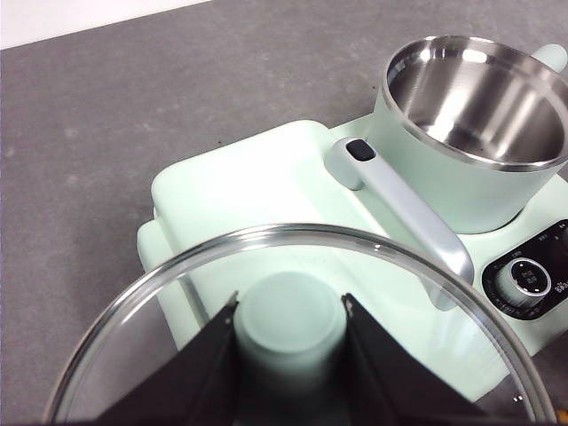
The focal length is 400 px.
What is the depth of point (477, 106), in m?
0.394
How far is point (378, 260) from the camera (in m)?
0.183
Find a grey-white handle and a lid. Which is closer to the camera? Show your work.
Grey-white handle: at (358, 169), depth ≈ 29.2 cm
Lid: at (464, 343), depth ≈ 15.8 cm
Comparison: 15.8 < 29.2
Closer: lid
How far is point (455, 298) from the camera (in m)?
0.159
